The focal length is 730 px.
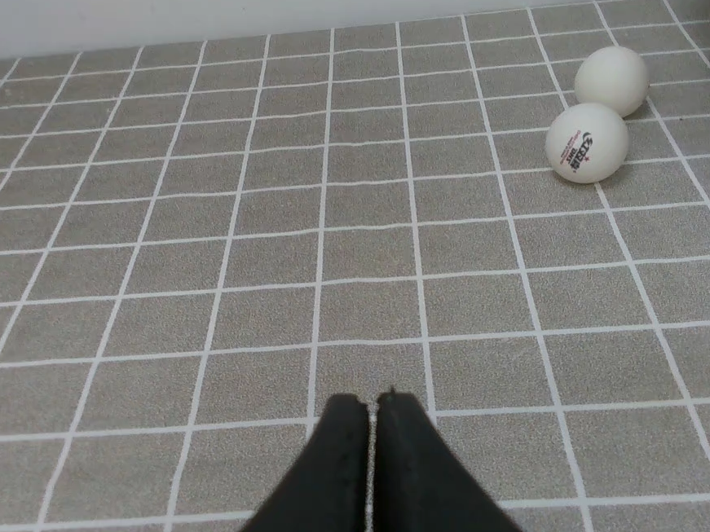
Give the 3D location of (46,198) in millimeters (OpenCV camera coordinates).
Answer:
(-175, -38, 419)

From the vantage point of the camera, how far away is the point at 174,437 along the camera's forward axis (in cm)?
28.5

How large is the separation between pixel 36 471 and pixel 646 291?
260 mm

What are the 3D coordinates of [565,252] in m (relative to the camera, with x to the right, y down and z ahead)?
(0.099, -0.007, 0.347)

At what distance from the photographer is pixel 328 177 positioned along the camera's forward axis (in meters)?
0.412

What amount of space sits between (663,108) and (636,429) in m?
0.235

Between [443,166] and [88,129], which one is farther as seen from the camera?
[88,129]

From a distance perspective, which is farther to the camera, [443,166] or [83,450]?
[443,166]

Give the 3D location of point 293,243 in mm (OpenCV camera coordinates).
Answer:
(-31, -12, 370)

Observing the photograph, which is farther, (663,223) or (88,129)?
(88,129)

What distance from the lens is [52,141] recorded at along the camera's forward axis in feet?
1.537

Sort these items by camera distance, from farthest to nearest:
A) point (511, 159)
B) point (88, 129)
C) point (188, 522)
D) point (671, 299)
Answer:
1. point (88, 129)
2. point (511, 159)
3. point (671, 299)
4. point (188, 522)

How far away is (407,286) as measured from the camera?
33.9 centimetres

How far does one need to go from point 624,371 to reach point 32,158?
361 mm

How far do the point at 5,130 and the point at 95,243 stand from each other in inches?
6.18

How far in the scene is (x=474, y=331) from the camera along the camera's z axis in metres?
0.314

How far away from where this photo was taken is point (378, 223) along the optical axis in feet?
1.236

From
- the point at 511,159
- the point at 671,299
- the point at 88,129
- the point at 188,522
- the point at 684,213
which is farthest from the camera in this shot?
the point at 88,129

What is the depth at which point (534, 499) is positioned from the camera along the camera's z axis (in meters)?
0.252

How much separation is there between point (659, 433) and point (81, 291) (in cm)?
26.2

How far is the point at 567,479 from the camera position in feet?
0.844

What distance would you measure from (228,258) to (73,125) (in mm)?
189

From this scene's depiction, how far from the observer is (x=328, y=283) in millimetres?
345
